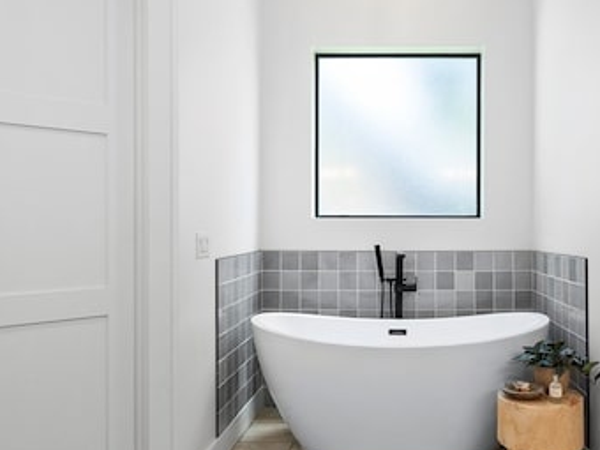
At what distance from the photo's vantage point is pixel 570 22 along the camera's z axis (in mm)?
2807

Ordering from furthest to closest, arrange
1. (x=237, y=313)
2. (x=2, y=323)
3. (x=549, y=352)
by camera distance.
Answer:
(x=237, y=313), (x=549, y=352), (x=2, y=323)

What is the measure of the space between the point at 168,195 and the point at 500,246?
206 centimetres

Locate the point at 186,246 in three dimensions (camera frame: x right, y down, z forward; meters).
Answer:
(-0.43, 0.08, 2.63)

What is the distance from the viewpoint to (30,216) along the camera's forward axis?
2253 mm

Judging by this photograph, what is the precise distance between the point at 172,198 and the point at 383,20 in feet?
6.25

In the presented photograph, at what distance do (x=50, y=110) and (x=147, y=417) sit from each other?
3.71 feet

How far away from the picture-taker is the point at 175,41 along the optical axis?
245cm

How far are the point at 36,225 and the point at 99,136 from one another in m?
0.37

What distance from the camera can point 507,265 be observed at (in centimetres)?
366

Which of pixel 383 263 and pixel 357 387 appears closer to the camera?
pixel 357 387

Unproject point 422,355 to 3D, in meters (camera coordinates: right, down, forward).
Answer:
(0.52, 0.55, 2.74)

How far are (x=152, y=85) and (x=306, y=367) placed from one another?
4.42ft

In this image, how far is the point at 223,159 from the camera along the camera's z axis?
307cm

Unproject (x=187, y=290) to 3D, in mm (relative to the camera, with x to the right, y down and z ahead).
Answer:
(-427, 249, 2649)

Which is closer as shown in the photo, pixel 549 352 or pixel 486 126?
pixel 549 352

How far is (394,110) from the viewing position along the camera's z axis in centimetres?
385

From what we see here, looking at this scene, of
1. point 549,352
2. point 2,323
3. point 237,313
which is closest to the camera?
point 2,323

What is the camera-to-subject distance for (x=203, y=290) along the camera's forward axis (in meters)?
2.84

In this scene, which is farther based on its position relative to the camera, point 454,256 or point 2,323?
point 454,256

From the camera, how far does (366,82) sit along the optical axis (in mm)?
3847

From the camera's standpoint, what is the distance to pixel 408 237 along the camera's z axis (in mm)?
3753

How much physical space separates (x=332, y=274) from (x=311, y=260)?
0.15 metres
